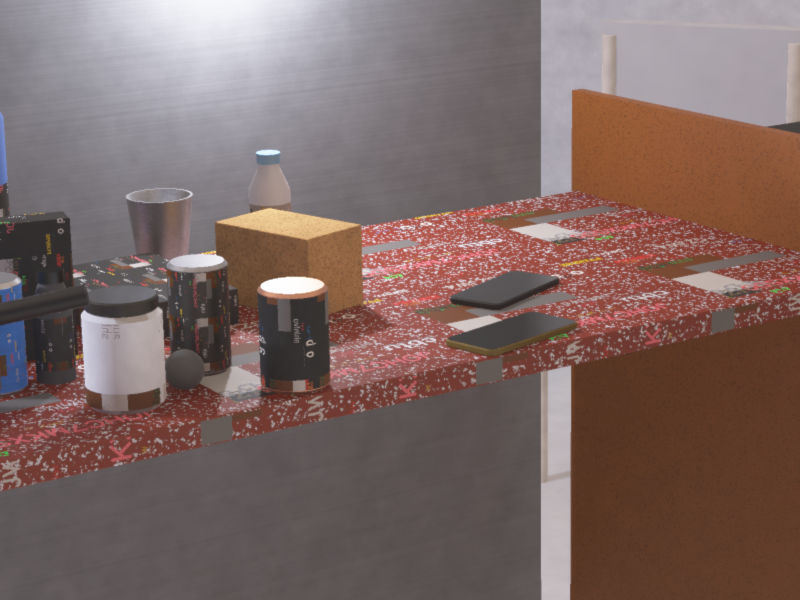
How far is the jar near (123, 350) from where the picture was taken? About 214 cm
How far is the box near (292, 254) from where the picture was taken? About 249 cm
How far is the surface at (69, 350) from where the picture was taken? About 227 cm
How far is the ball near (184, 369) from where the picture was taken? About 222 cm
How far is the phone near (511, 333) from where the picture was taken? About 240 cm
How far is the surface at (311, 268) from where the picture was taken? About 248 cm
